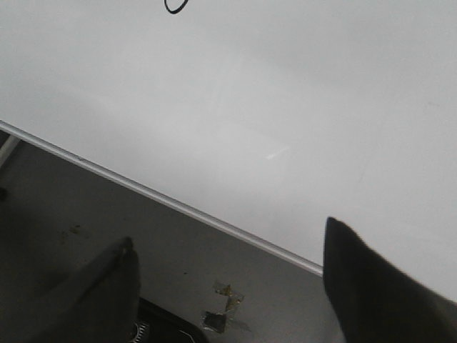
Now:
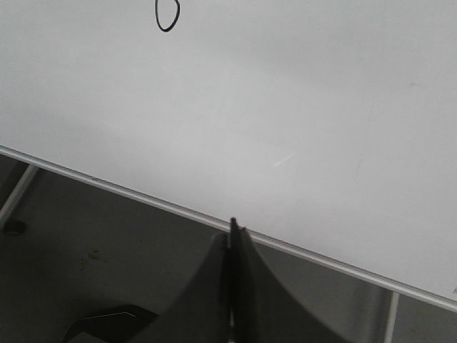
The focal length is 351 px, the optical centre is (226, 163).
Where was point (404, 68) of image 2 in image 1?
[422, 83]
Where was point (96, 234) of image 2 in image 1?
[79, 209]
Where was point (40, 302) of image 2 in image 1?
[16, 272]
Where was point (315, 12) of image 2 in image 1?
[336, 12]
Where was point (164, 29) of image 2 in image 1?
[171, 11]
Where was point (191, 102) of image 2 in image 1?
[191, 92]
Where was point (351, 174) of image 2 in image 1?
[351, 185]
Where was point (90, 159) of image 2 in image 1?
[78, 139]
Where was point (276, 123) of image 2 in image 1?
[279, 125]
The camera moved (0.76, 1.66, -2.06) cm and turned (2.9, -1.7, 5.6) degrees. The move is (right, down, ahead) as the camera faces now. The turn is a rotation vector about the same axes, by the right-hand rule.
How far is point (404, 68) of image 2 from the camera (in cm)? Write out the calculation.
In image 1: (422, 83)
Lens distortion: small
Without the rotation = (422, 83) rotated by (-2.9, 1.7, -5.6) degrees = (425, 81)
Disparity in x = 425 - 404 = 21 px
Pixels from centre = 425 - 226 = 199 px
Depth = (focal length * move right - pixels from centre * move ahead) / disparity = (351 * 0.76 - 199 * (-2.06)) / 21 = (266.76 - (-409.94)) / 21 = 676.7 / 21 = 32.2 cm
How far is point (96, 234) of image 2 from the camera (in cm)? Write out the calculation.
In image 1: (79, 209)
Lens distortion: small
Without the rotation = (79, 209) rotated by (-2.9, 1.7, -5.6) degrees = (96, 240)
Disparity in y = 240 - 234 = 6 px, too small to triangulate
Estimated depth ≈ 124.0 cm
